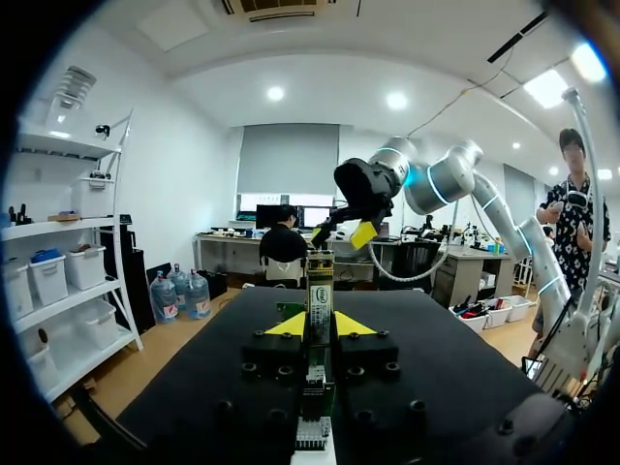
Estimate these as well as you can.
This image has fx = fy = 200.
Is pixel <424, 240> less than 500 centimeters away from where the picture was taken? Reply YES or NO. YES
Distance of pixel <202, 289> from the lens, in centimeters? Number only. 166.9
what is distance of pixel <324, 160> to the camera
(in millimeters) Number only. 3097
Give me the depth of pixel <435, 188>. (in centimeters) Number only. 40.6
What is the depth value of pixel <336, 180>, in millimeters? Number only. 384
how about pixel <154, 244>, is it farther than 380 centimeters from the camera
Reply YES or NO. NO
